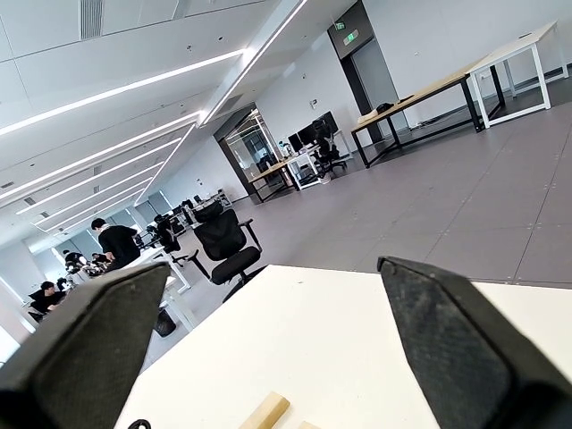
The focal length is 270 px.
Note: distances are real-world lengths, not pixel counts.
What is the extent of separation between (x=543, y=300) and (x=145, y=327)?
1.549 feet

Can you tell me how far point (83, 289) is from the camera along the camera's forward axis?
6.9 cm

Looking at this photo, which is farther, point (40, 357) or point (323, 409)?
point (323, 409)

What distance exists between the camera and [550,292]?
354mm

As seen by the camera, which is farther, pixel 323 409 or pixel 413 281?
pixel 323 409

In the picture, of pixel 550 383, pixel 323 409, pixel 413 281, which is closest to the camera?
pixel 550 383

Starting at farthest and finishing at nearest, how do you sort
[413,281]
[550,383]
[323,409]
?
[323,409]
[413,281]
[550,383]

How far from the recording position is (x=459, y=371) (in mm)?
60

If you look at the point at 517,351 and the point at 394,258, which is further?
the point at 394,258

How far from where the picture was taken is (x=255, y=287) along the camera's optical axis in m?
0.878

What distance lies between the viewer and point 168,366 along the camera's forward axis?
773 mm

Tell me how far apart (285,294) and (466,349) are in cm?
69.1

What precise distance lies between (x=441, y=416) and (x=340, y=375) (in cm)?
40.3

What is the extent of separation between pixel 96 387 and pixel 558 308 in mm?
473

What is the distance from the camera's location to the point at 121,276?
0.074 m

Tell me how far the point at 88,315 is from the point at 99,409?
23 millimetres

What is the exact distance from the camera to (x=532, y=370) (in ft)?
0.149

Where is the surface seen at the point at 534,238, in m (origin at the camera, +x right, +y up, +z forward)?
(1.347, 0.009, 1.442)

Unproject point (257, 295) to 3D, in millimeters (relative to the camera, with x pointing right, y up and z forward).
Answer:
(-71, -171, 830)

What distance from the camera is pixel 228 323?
0.786 meters

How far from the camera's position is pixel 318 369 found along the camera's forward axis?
1.514 ft

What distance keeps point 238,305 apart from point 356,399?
52.2cm

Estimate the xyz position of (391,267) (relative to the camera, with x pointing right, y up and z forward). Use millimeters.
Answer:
(37, -10, 92)
